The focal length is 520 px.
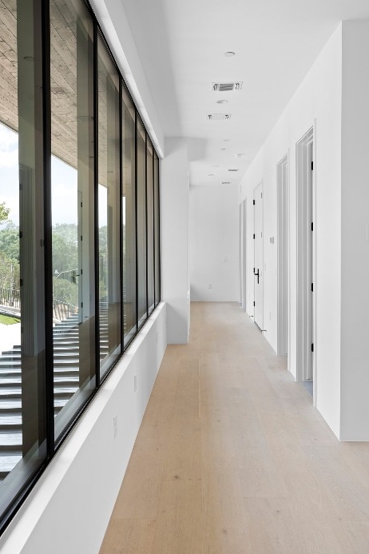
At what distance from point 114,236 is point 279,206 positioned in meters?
3.25

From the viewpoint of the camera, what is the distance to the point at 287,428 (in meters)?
3.79

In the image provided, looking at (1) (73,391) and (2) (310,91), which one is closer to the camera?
(1) (73,391)

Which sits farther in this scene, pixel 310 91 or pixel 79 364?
pixel 310 91

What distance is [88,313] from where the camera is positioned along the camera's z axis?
2.48 metres

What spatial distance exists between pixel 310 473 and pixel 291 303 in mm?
2388

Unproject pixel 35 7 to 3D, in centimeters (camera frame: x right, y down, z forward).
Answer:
(-48, -86, 167)

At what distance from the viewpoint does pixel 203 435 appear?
3.65 metres

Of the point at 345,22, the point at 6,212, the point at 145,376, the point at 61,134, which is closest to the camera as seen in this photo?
the point at 6,212

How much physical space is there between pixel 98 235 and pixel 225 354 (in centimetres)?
404

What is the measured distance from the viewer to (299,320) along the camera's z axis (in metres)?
4.95

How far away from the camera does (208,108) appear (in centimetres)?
555

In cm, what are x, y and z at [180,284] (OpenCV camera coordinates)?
(-6, 11, 711)

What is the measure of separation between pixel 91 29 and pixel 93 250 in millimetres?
1106

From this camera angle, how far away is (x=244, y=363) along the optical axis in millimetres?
5945

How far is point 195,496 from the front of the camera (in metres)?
2.74

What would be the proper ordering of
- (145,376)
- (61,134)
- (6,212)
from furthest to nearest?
(145,376)
(61,134)
(6,212)

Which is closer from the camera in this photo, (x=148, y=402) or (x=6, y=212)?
(x=6, y=212)

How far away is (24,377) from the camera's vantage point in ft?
4.92

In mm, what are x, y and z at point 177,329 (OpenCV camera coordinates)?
(-93, 722, 7138)

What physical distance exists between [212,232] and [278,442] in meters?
9.17

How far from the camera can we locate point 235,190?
12.4 m

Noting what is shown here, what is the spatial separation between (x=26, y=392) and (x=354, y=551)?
5.27ft
